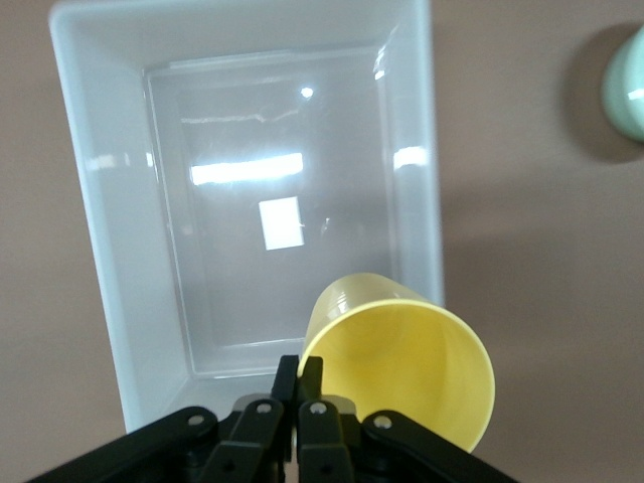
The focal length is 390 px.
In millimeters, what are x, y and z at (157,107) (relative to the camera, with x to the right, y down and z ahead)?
(-153, -126, 353)

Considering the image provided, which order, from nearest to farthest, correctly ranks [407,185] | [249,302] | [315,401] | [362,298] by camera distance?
[315,401]
[362,298]
[407,185]
[249,302]

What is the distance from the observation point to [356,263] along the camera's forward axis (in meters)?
0.373

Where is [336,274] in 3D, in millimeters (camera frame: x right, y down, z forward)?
(11, 27, 376)

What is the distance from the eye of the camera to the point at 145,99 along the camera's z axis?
1.150 ft

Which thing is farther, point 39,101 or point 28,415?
point 28,415

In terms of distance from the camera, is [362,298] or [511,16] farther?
[511,16]

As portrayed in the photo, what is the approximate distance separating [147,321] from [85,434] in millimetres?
179

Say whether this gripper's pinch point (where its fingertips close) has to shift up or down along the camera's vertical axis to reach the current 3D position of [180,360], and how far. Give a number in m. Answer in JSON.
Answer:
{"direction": "down", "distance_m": 0.049}

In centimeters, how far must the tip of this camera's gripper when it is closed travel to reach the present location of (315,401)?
4.7

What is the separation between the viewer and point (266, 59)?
1.136ft

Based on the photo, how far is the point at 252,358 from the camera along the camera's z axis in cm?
38.9

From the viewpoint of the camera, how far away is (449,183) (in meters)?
0.361

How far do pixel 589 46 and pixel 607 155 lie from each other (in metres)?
0.098

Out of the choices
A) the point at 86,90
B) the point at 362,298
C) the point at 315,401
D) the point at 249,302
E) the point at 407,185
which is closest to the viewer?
the point at 315,401

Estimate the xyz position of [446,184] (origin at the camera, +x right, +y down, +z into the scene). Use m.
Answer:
(0.112, -0.057, 0.361)

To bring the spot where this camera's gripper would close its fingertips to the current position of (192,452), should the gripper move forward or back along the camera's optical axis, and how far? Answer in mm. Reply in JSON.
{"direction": "back", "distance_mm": 60}

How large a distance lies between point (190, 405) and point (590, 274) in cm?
39.4

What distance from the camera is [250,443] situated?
97mm

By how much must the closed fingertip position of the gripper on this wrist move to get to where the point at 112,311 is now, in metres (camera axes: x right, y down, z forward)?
(-0.145, -0.015, 0.118)

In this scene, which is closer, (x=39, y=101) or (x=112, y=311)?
(x=112, y=311)

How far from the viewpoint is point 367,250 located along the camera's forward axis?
37.2cm

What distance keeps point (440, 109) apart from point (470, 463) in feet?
1.051

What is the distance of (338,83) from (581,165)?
0.236m

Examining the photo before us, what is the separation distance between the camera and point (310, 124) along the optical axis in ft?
1.164

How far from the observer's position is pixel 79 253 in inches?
14.67

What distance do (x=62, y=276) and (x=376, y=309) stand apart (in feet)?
1.046
